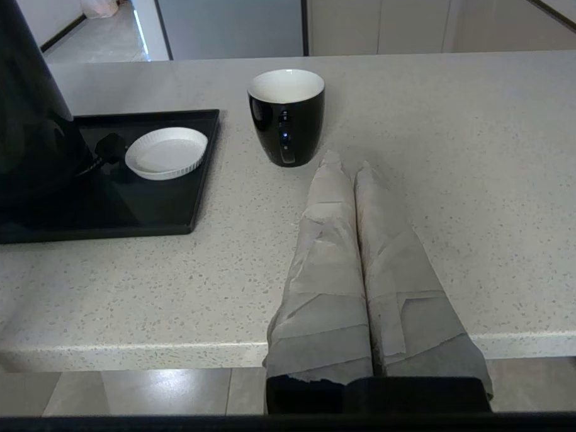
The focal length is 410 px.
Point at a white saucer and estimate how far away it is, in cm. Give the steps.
Pixel: (165, 153)
Opposite edges: (125, 153), (203, 153)
Apparent size = 203 - 125 = 78 px
True size ≈ 9.7 cm
Distance from the camera = focal length × true size / apparent size = 410 × 9.7 / 78 = 51.0 cm
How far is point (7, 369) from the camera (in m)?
0.335
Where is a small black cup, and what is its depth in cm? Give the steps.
Pixel: (286, 90)
Opposite edges: (285, 69), (285, 166)
Apparent size = 166 - 69 = 97 px
True size ≈ 12.2 cm
Distance from the camera = focal length × true size / apparent size = 410 × 12.2 / 97 = 51.6 cm
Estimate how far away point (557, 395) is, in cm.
105.4
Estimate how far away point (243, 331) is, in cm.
33.3
